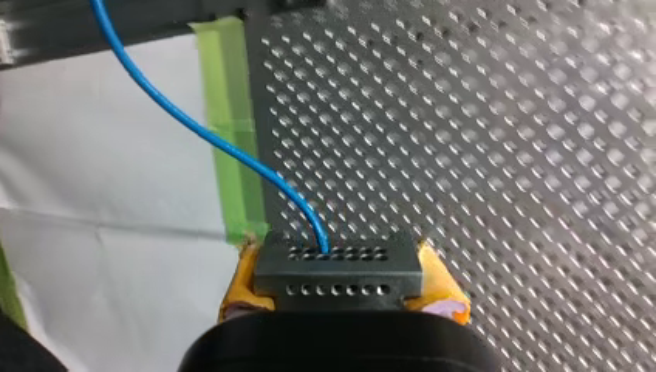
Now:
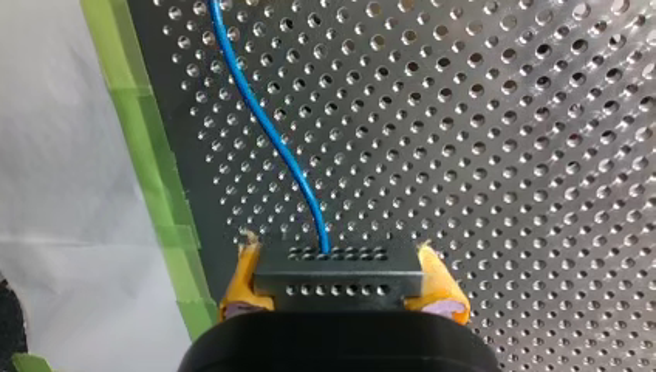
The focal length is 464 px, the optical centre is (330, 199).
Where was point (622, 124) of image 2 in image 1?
out of view
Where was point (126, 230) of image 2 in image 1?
out of view
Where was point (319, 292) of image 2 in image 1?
moved
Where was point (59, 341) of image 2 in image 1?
out of view
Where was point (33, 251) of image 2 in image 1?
out of view
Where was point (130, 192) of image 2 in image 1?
out of view
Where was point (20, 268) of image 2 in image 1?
out of view
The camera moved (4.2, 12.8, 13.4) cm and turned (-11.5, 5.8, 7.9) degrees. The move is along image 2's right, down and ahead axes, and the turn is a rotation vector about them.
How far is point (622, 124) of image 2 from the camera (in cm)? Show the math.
In image 1: out of view, so can't triangulate
Depth ≈ 29.9 cm
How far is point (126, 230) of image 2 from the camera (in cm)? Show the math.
In image 1: out of view, so can't triangulate
Depth ≈ 45.3 cm
